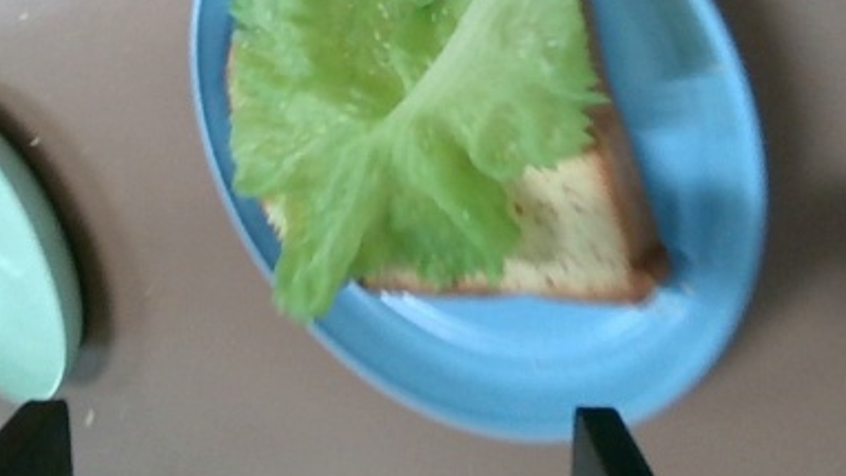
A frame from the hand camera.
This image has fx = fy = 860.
The lettuce leaf at (393,98) sits, compared with the bread at (590,244), to the left in the photo.
For the bread at (590,244) versus the lettuce leaf at (393,98) in the camera frame, the vertical direction is down.
